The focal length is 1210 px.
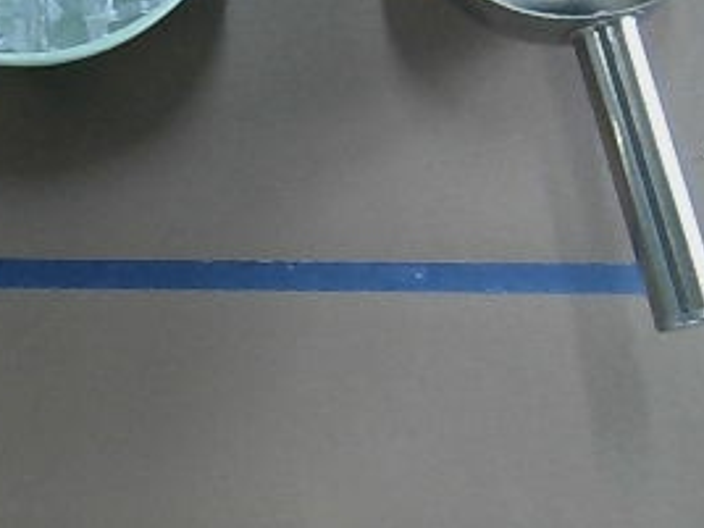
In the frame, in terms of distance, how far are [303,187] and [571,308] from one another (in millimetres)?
98

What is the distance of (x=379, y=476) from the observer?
40.7 cm

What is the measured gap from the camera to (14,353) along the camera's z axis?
0.39 metres

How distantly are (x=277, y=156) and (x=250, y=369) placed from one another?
7.2 cm

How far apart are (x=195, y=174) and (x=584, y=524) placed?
0.17m

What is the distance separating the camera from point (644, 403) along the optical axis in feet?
1.38

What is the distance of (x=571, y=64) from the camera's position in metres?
0.43

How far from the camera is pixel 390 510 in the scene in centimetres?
40.6

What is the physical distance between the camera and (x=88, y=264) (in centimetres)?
39.8

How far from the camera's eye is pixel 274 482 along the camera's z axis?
1.318 feet

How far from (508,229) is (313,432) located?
0.09 m

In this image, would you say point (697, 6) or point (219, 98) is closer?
point (219, 98)

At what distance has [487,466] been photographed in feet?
1.35

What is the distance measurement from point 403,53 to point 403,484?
14.5cm

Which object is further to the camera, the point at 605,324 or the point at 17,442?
the point at 605,324

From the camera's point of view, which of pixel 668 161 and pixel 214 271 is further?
pixel 214 271

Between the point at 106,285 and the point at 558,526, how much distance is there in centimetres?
16.9

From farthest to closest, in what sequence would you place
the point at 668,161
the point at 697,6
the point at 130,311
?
the point at 697,6
the point at 130,311
the point at 668,161

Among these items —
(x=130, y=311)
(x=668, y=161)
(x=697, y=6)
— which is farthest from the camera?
(x=697, y=6)

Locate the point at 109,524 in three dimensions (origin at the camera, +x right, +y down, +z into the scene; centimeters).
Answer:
(-7.9, 8.6, 39.3)

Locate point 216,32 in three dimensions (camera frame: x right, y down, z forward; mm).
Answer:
(-46, -79, 410)

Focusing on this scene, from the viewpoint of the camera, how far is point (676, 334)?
0.42m

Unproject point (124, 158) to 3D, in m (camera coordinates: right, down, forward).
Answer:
(-0.076, -0.035, 0.402)
